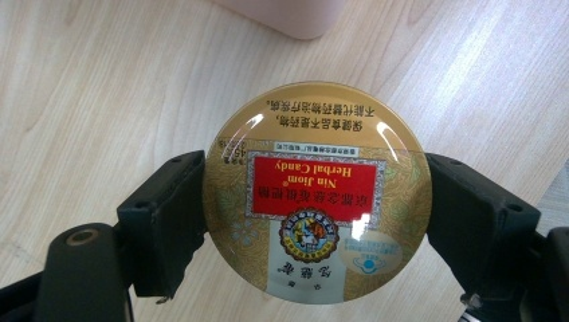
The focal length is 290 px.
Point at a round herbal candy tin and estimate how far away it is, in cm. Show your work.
Position in the image: (317, 183)
Endpoints: (204, 193), (430, 193)
Apparent size = 430 − 204 = 226 px
Real size ≈ 6.7 cm
Distance = focal length × real size / apparent size = 290 × 6.7 / 226 = 8.6 cm
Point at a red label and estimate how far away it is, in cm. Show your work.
Position in the image: (297, 184)
Endpoints: (253, 185), (374, 194)
Apparent size = √((374 − 253)² + (194 − 185)²) = 121 px
Real size ≈ 3.5 cm
Distance = focal length × real size / apparent size = 290 × 3.5 / 121 = 8.4 cm
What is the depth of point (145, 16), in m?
0.209
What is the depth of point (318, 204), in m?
0.085
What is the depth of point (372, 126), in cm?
8.1
